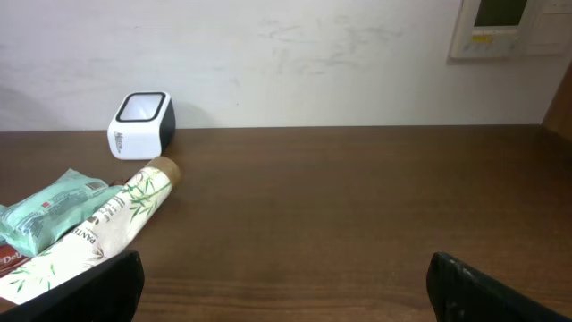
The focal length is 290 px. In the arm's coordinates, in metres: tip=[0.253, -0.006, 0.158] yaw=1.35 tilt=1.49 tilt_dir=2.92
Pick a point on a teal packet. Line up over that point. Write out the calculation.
Teal packet: pixel (38, 219)
Spot straight below the gripper: below the image
Error right in the image ≈ -0.247 m
Error up in the image ≈ 0.155 m
Image right, in the arm's axes = (cos(yaw), sin(yaw)) = (cos(1.35), sin(1.35)) = (0.219, 0.976)
Image up, in the arm's axes = (-sin(yaw), cos(yaw)) = (-0.976, 0.219)
Move = error right · image right + error up · image up = -0.247 · (0.219, 0.976) + 0.155 · (-0.976, 0.219) = (-0.205, -0.207) m
Target = tip + move = (0.253, -0.006) + (-0.205, -0.207) = (0.048, -0.213) m
Length of the move = √((-0.205)² + (-0.207)²) = 0.291 m
Lined up already (within 0.02 m)? 0.291 ≥ 0.02, so no
